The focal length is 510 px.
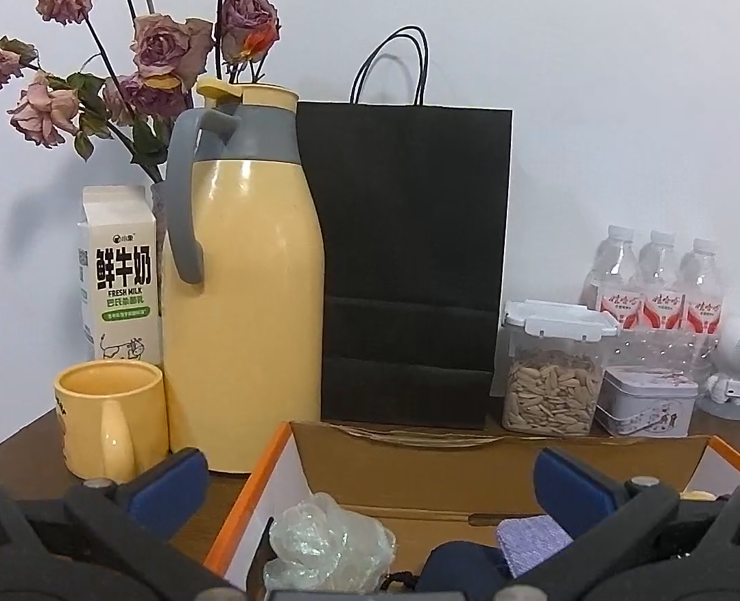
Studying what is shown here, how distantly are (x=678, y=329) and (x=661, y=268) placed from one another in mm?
80

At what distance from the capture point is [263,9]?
412 mm

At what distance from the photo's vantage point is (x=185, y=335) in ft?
1.239

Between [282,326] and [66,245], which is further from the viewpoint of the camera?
[66,245]

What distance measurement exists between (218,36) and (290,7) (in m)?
0.202

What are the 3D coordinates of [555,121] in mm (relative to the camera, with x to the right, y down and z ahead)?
(225, -220, 569)

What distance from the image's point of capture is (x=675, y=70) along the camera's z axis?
541 mm

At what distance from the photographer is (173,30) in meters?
0.379

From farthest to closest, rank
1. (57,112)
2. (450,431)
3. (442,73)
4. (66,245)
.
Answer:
(66,245) > (442,73) > (450,431) > (57,112)

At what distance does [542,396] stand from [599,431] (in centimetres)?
9.2

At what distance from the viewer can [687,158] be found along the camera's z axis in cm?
56.0

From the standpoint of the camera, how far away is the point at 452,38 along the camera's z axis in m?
0.561

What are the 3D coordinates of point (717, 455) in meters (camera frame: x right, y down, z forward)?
(0.261, 0.113, 0.306)

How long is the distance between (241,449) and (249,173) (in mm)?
216

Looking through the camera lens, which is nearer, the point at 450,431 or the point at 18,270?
the point at 450,431

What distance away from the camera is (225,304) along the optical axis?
14.56 inches

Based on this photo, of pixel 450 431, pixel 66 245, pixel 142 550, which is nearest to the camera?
pixel 142 550

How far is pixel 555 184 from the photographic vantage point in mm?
583

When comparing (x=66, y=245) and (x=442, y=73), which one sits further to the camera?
(x=66, y=245)

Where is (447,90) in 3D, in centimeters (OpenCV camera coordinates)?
(9.2, -25.2, 57.4)

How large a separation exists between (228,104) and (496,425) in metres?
0.407

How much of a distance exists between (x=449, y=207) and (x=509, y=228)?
14.2 centimetres

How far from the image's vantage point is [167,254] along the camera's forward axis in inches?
14.91
